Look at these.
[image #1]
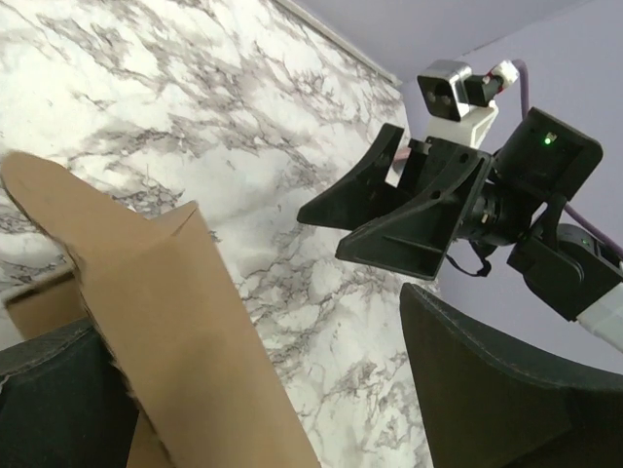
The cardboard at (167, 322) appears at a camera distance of 4.6 inches.
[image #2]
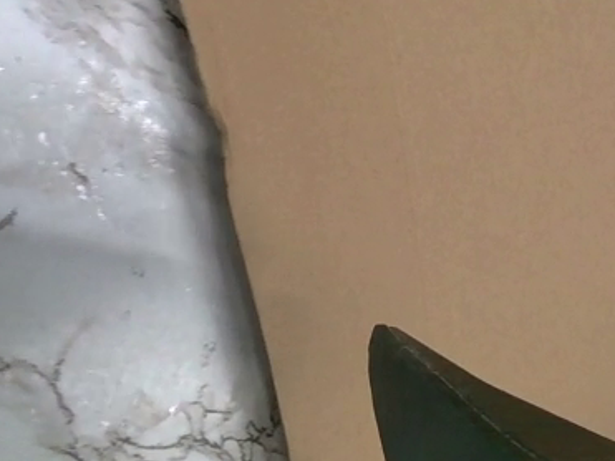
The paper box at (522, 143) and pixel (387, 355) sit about 4.9 inches from each other.
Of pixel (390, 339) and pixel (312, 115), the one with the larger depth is pixel (312, 115).
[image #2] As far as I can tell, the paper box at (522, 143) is 9.4 inches from the camera.
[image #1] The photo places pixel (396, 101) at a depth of 33.8 inches.
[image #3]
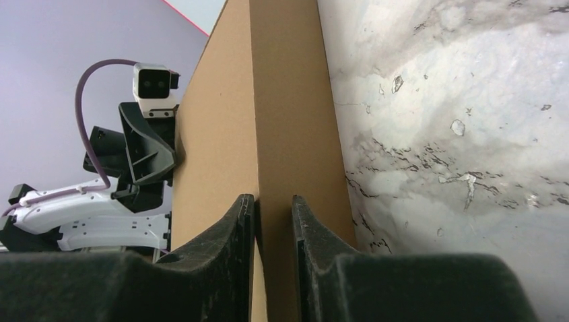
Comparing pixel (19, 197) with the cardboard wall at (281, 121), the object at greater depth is pixel (19, 197).
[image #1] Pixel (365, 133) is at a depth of 27.8 inches.
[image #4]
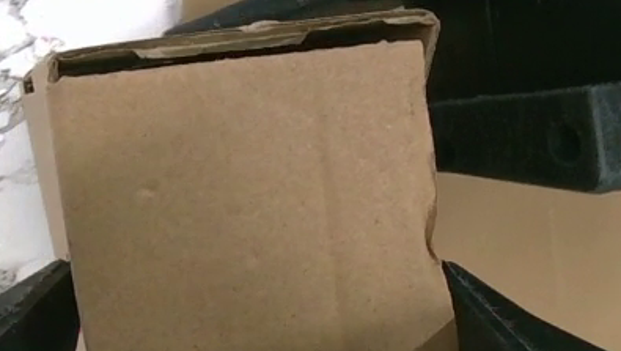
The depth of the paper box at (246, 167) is 4.2 inches.
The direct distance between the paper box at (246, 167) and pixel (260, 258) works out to 0.6 inches.
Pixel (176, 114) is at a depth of 4.0 inches.
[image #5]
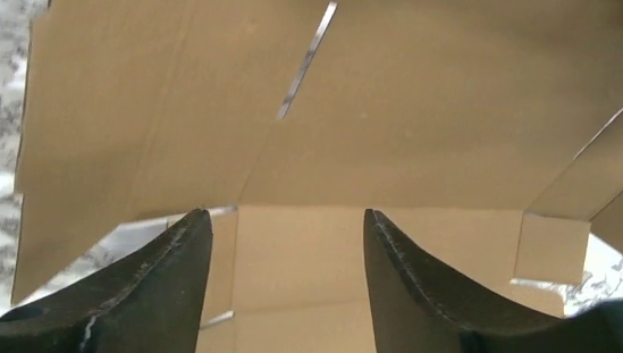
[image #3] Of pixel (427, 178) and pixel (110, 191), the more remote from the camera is pixel (110, 191).
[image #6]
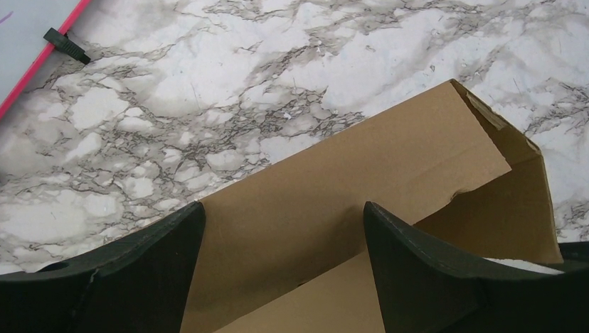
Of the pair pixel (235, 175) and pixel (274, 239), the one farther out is pixel (235, 175).
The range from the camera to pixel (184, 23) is 13.5 inches.
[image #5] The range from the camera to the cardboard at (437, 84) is 10.1 inches.
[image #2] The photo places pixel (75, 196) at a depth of 6.3 inches.
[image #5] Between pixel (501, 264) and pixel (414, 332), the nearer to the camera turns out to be pixel (414, 332).
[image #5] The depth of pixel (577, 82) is 11.6 inches.
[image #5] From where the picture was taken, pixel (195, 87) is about 7.2 inches away.
